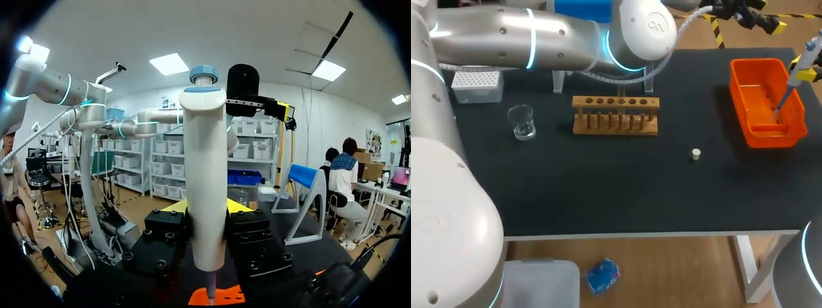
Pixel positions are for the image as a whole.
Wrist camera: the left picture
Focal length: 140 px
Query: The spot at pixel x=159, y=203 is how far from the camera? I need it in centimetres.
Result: 233.7cm
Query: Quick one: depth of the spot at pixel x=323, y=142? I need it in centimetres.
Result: 221.3cm
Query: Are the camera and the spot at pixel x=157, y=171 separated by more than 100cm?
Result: yes
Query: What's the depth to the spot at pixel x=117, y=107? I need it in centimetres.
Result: 359.3cm
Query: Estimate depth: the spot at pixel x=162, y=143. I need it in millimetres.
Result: 2567mm
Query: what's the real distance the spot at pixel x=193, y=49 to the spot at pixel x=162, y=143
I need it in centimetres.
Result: 183.2cm
